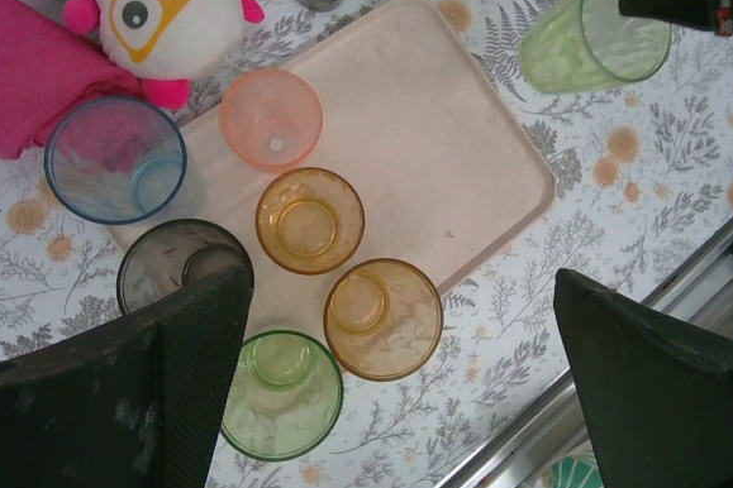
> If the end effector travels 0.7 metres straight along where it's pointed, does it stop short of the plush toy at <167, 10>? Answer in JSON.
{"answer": false}
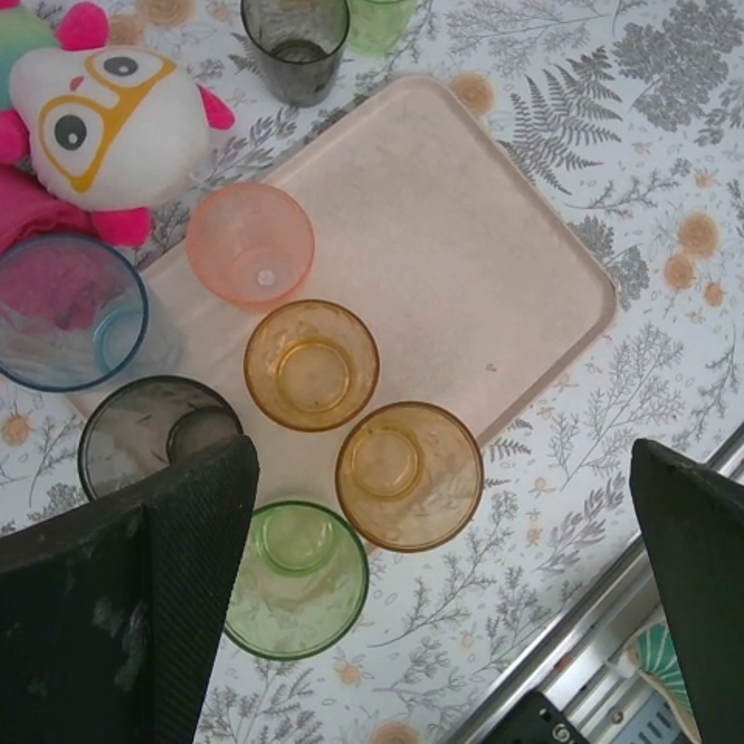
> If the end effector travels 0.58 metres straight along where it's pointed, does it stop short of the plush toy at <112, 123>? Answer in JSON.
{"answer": false}
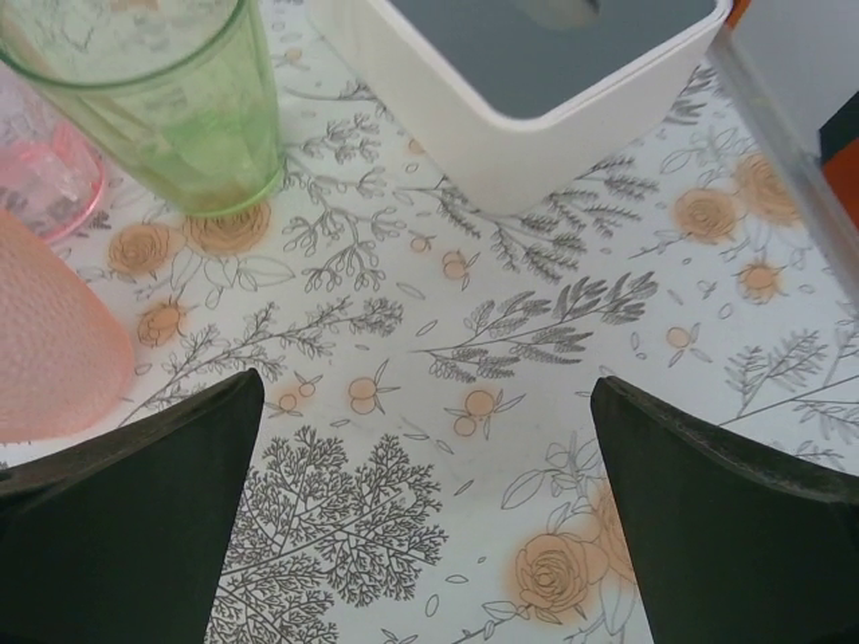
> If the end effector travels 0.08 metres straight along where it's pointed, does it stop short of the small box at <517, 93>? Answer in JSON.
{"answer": true}
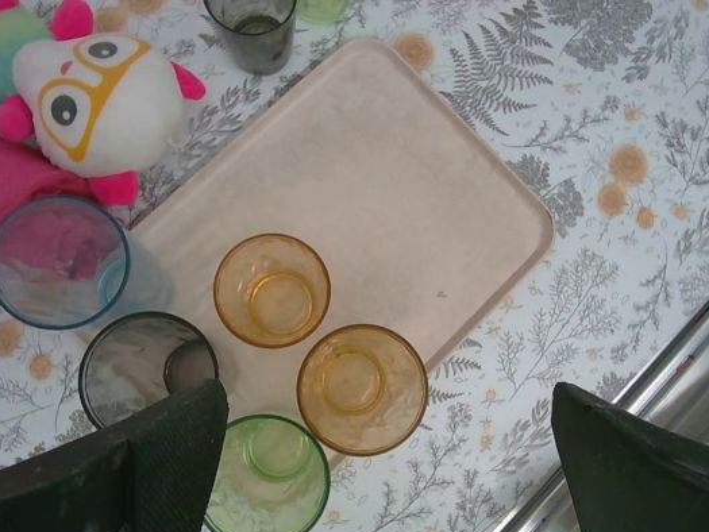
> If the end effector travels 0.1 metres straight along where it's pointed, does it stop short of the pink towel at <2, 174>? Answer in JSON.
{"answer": true}
